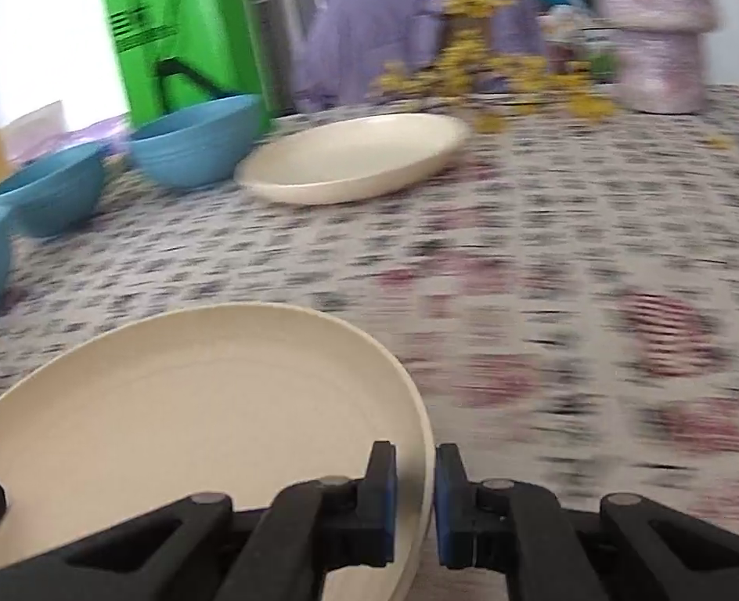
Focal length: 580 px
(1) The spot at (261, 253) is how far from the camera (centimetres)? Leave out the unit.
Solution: 40.1
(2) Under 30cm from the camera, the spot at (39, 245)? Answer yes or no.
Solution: No
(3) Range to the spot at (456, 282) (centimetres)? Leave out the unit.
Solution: 31.5
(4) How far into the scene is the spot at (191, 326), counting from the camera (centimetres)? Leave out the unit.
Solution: 22.1
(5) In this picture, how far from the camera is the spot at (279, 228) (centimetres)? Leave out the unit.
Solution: 43.2
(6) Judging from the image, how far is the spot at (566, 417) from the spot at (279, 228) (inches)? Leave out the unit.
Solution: 11.0
